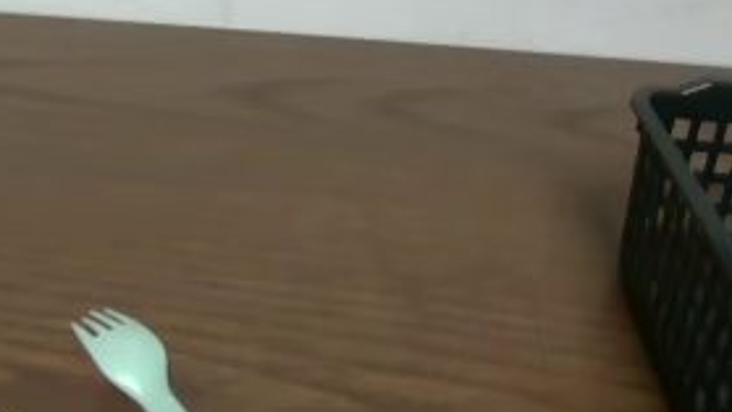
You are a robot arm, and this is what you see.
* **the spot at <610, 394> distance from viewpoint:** 351 millimeters.
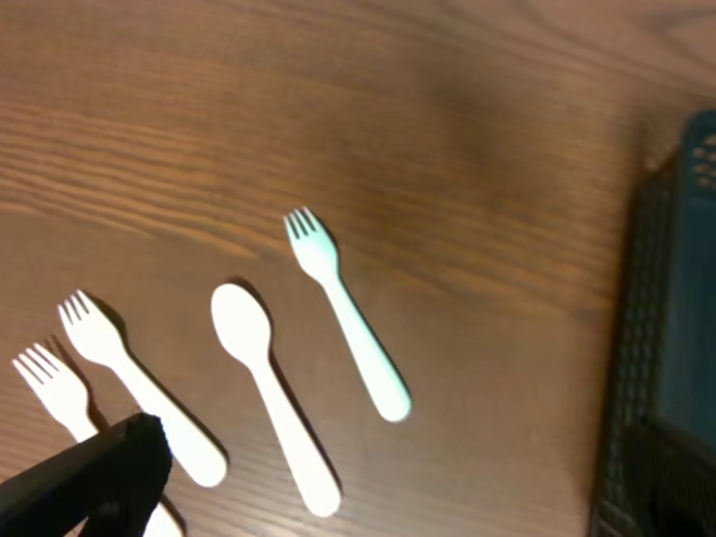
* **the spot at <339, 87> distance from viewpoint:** 369 millimeters.
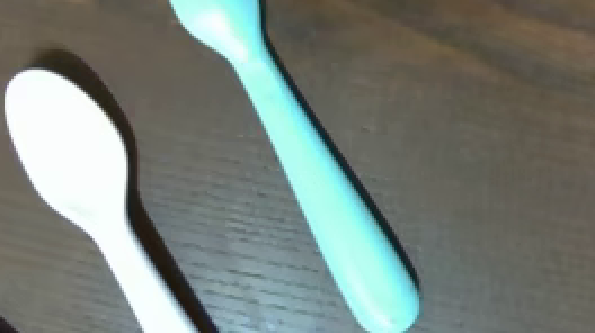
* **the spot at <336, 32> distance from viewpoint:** 235 millimeters.
